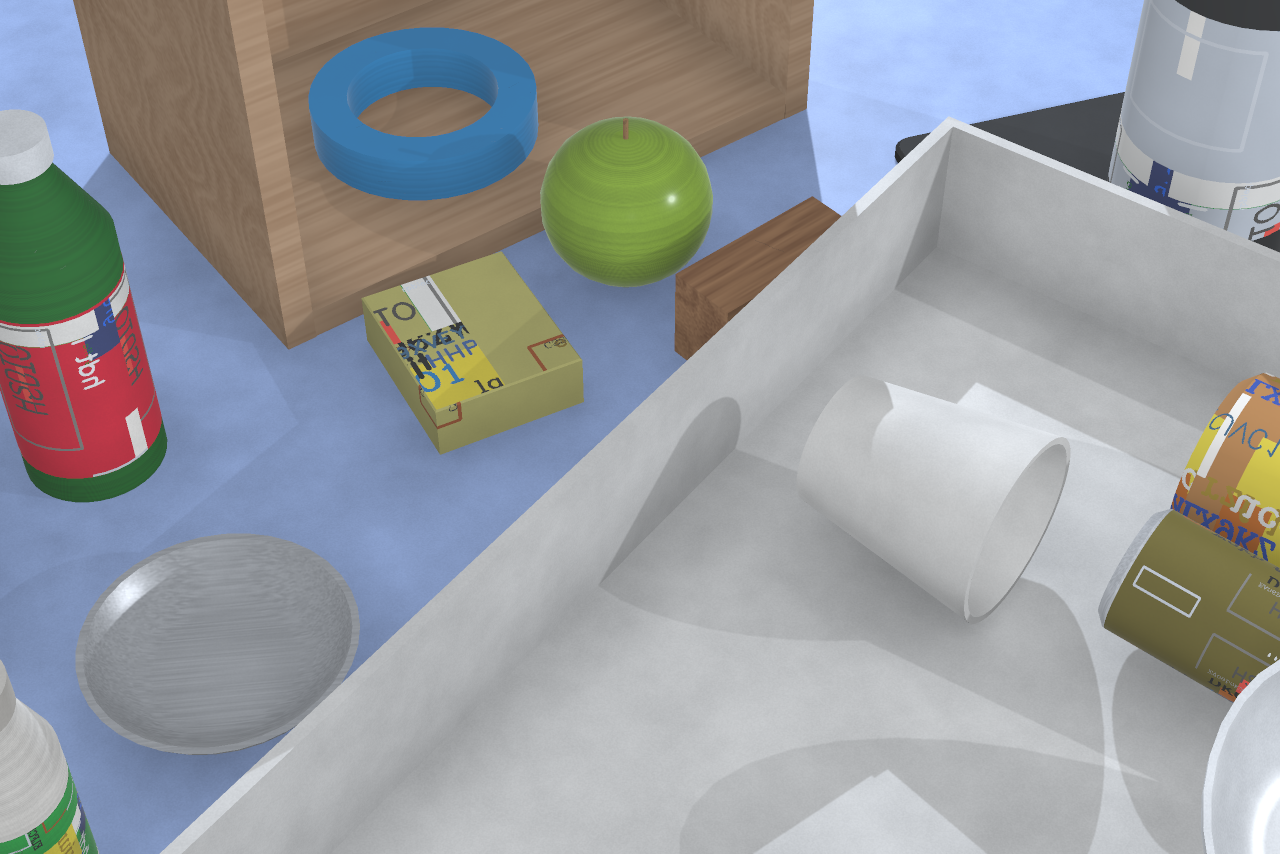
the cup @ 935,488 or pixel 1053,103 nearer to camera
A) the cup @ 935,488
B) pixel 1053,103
A
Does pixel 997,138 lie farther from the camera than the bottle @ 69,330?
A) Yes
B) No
A
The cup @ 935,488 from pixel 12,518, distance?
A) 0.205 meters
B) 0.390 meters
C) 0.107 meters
B
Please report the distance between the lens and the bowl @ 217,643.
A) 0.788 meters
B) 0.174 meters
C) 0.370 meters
A
